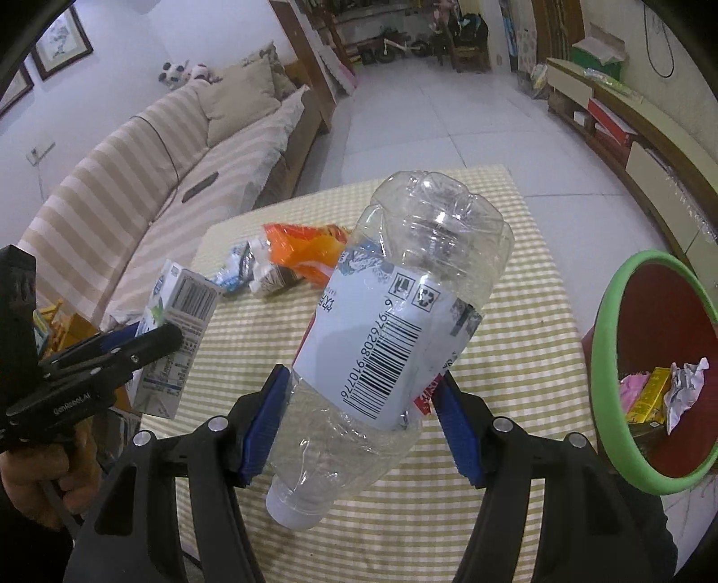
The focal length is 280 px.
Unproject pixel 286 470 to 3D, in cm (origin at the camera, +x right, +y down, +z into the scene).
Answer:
(-3.3, 7.4, 10.3)

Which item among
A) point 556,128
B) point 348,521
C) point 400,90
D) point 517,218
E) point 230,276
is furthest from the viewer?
point 400,90

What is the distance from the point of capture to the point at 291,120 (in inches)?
40.80

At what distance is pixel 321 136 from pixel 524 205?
1783 millimetres

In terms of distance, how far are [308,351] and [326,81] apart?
2.618m

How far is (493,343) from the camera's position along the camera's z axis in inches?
8.72

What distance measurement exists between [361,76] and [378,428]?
3851mm

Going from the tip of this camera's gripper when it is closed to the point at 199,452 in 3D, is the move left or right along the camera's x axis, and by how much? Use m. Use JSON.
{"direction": "left", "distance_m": 0.046}

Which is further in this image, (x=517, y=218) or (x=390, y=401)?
(x=517, y=218)

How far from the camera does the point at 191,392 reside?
288 millimetres

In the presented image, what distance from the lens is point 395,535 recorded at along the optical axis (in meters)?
0.159

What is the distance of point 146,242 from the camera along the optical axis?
2.541 ft

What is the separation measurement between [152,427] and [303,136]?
136.8 cm

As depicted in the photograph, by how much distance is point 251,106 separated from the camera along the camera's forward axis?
110.1cm

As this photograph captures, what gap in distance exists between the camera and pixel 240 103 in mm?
1092

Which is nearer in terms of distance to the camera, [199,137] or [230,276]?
[230,276]

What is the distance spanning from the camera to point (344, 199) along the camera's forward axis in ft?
1.271

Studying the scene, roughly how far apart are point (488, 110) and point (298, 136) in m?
1.214

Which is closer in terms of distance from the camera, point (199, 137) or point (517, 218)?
point (517, 218)

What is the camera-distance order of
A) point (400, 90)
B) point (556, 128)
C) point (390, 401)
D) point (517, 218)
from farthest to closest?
point (400, 90) > point (556, 128) > point (517, 218) > point (390, 401)

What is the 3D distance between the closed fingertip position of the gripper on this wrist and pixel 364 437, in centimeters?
3.9

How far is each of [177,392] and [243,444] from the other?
0.137m

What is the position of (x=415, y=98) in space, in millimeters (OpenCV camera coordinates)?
(424, -1556, 1662)

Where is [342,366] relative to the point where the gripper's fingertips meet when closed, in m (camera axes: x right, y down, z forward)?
(-0.007, -0.015, -0.040)

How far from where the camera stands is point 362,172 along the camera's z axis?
48.54 inches

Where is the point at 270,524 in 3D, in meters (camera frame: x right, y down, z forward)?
(-0.083, 0.207, 0.185)

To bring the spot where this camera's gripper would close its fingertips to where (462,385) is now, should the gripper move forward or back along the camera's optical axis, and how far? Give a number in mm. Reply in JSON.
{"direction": "forward", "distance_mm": 83}
